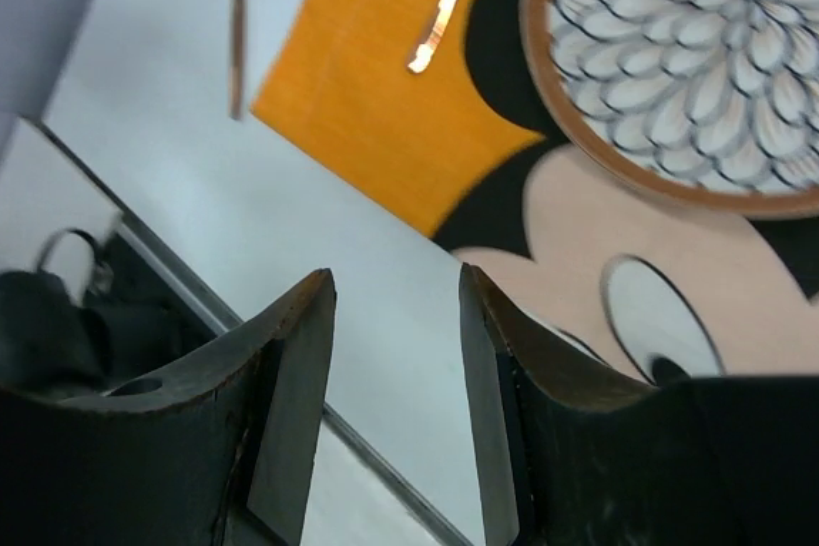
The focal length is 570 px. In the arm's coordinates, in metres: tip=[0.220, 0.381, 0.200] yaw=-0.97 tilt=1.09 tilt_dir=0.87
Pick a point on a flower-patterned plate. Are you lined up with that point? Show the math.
Flower-patterned plate: pixel (695, 14)
Spot straight below the gripper: (555, 286)
Error right in the picture ≈ 0.078 m
Error up in the picture ≈ 0.127 m
Picture right, in the arm's axes = (cos(yaw), sin(yaw)) = (cos(-0.97), sin(-0.97)) = (0.565, -0.825)
Picture up, in the arm's axes = (-sin(yaw), cos(yaw)) = (0.825, 0.565)
Move = error right * picture right + error up * picture up = 0.078 * (0.565, -0.825) + 0.127 * (0.825, 0.565) = (0.149, 0.007) m
Goal = tip + move = (0.220, 0.381) + (0.149, 0.007) = (0.369, 0.388) m
Distance to move = sqrt(0.149^2 + 0.007^2) = 0.149 m
Lined up (within 0.02 m)? 0.149 >= 0.02, so no
